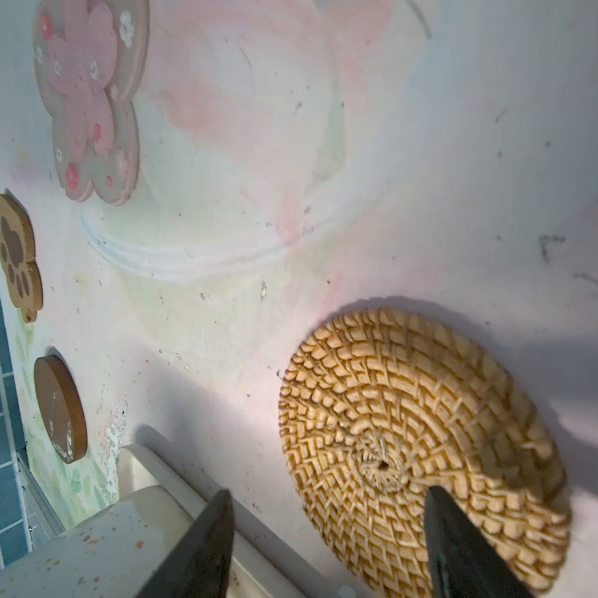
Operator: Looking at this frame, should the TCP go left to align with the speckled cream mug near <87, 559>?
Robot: Yes
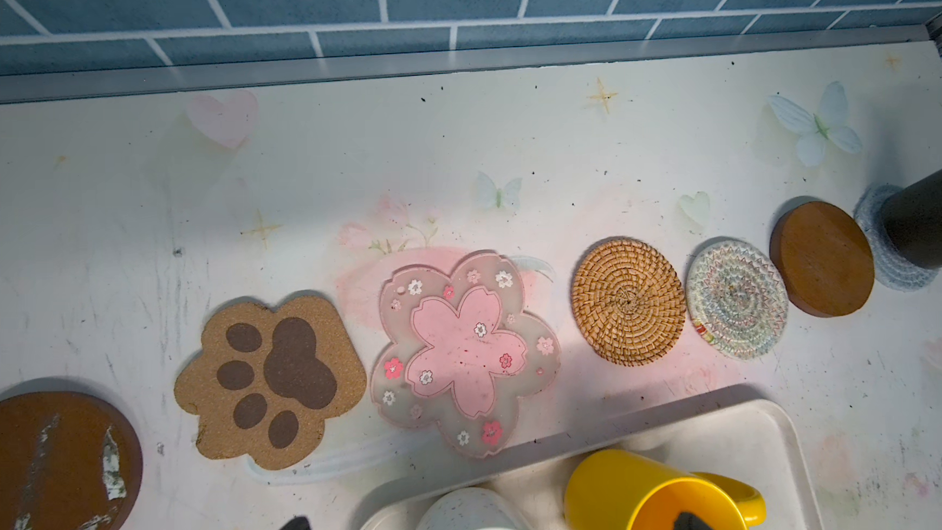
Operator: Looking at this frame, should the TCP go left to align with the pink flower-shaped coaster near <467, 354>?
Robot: Yes
